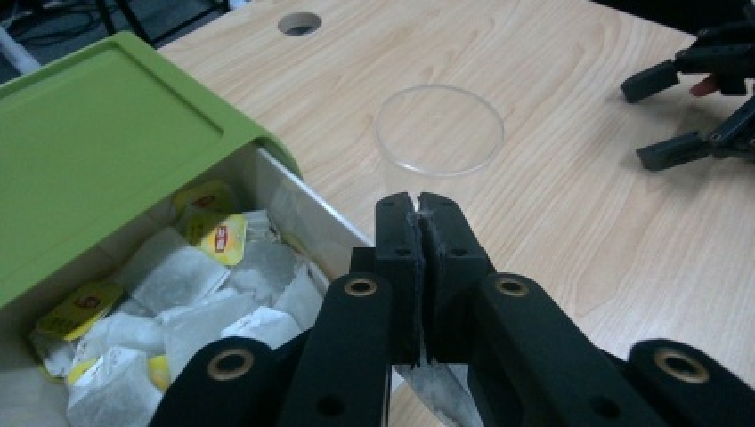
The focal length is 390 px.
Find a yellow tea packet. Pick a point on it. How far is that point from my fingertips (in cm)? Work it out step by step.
Where the fingertips would meet: at (410, 239), depth ≈ 11.4 cm
Yellow tea packet: at (216, 230), depth ≈ 20.7 cm
Forward = object depth − fingertip depth = 20.7 − 11.4 = 9.3 cm
Right of the fingertips ≈ -9.6 cm
Down from the fingertips ≈ 0.1 cm
Straight-line distance = √(forward² + right² + down²) = √(9.3² + (-9.6)² + 0.1²) = 13.4 cm
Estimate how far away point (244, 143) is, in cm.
15.5
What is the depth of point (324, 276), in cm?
19.2
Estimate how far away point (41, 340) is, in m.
0.176
